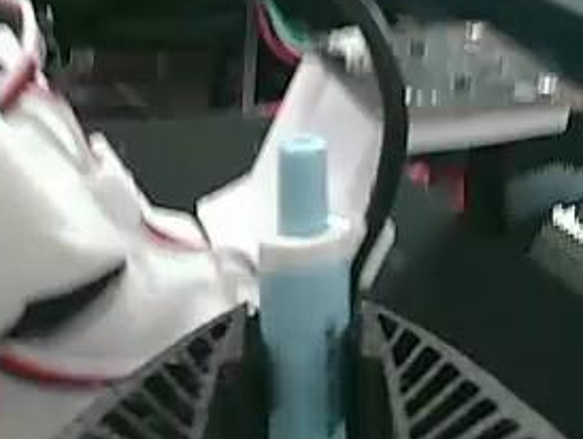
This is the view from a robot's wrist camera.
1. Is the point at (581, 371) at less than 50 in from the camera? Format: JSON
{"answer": true}
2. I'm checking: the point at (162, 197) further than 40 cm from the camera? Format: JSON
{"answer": true}
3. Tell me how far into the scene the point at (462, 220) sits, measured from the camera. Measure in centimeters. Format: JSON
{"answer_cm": 66.1}
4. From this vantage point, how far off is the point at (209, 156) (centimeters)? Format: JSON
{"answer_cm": 69.5}
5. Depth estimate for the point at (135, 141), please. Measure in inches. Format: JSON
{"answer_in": 27.5}
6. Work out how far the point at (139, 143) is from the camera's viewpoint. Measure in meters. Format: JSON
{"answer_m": 0.697}
